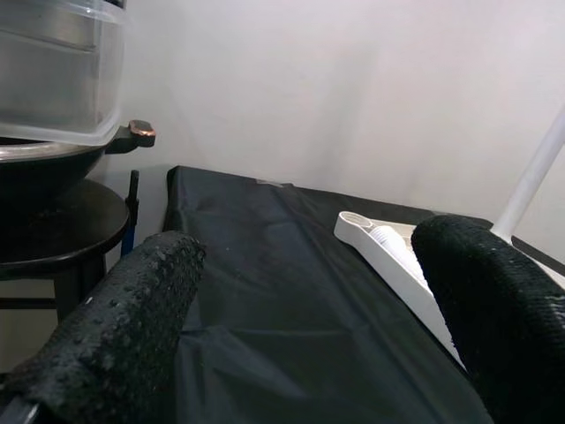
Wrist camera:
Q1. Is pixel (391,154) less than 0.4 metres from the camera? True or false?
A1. False

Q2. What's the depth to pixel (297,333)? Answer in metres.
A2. Approx. 0.327 metres

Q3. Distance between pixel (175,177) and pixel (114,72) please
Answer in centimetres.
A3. Approx. 22.4 centimetres

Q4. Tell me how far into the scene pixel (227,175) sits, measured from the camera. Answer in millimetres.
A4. Approx. 752 millimetres

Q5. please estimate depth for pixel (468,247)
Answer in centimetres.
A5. Approx. 8.0 centimetres

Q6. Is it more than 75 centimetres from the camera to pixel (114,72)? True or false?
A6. False

